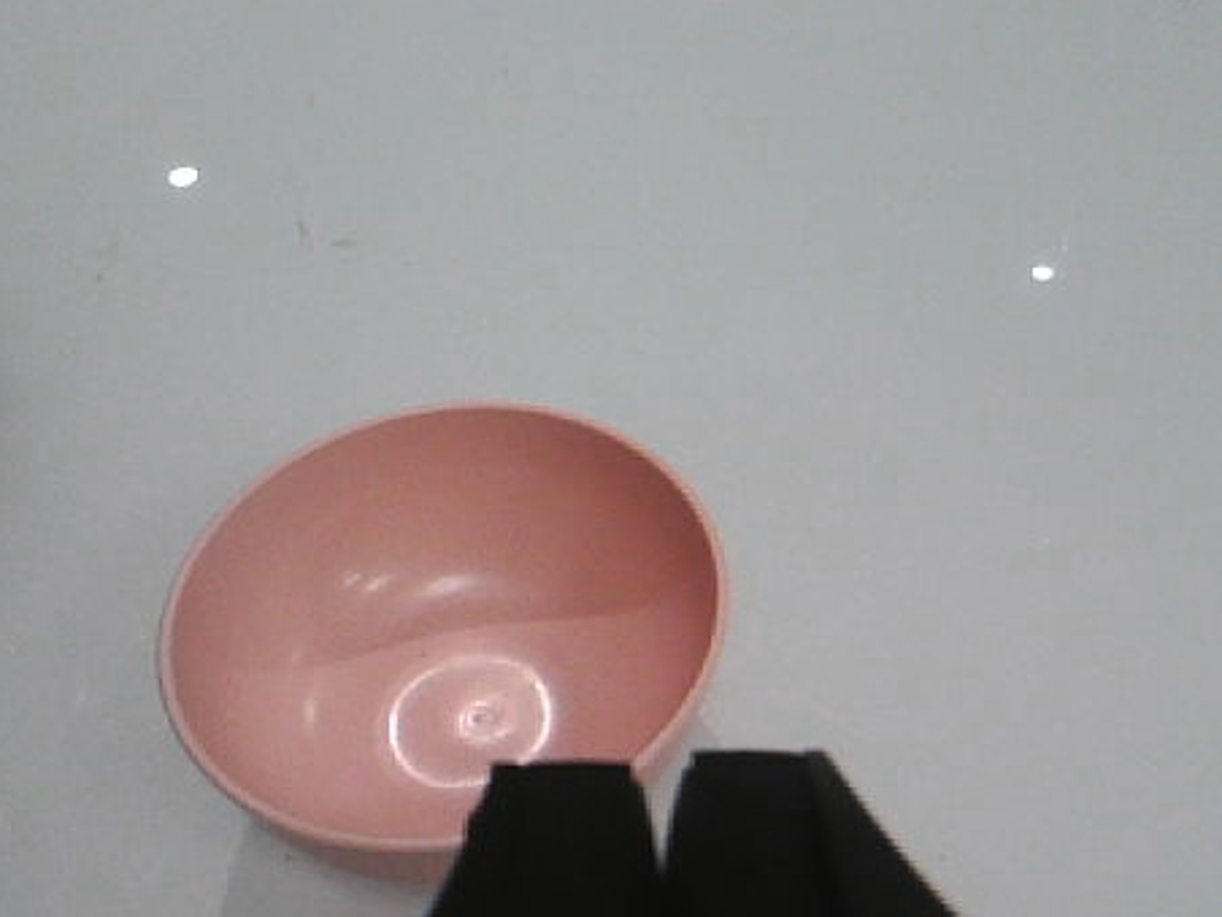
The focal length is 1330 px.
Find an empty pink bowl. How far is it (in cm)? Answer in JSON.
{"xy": [452, 623], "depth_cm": 36.9}
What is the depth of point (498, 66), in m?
0.611
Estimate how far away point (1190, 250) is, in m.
0.496
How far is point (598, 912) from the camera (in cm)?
8.9
